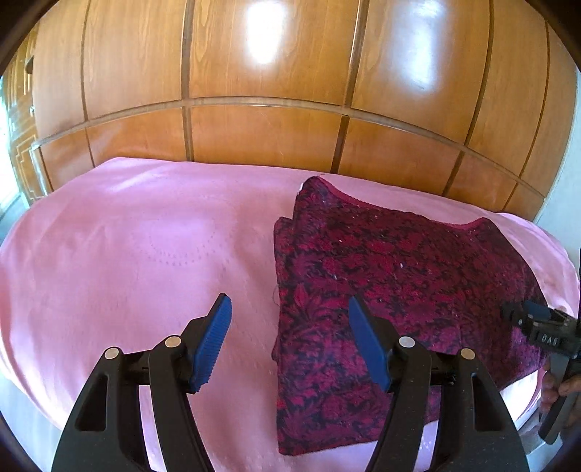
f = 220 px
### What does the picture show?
A dark red patterned piece of fabric lies on a pink-covered surface, with gripper fingers in the foreground.

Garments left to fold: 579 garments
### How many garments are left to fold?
There are 579 garments left to fold.

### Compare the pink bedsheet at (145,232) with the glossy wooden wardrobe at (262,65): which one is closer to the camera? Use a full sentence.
In the depth comparison of the pink bedsheet at (145,232) and the glossy wooden wardrobe at (262,65), the closer one is the pink bedsheet.

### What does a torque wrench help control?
It helps control how tightly a bolt or nut is fastened.

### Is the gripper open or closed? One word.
Open

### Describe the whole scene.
A dark maroon cloth with a floral pattern is spread on a pink sheet, in front of glossy brown wooden panels. Black gripper fingers with blue pads reach in from the bottom. At the right edge, a hand is next to another black device.

